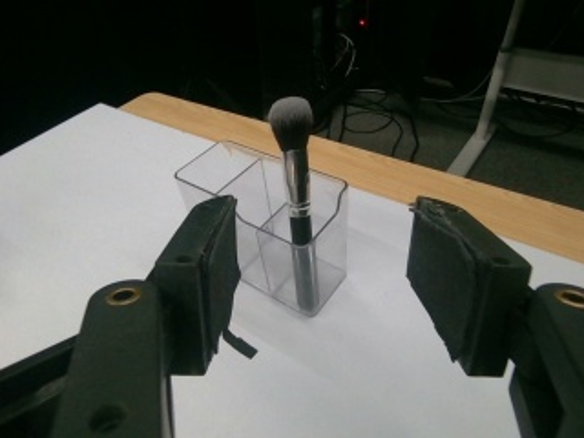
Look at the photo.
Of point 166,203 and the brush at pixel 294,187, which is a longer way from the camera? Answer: Point 166,203
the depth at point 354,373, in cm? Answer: 28.8cm
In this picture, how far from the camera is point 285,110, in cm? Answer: 27.8cm
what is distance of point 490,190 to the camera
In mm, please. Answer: 452mm
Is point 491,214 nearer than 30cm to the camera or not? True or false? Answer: False
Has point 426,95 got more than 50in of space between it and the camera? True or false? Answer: True
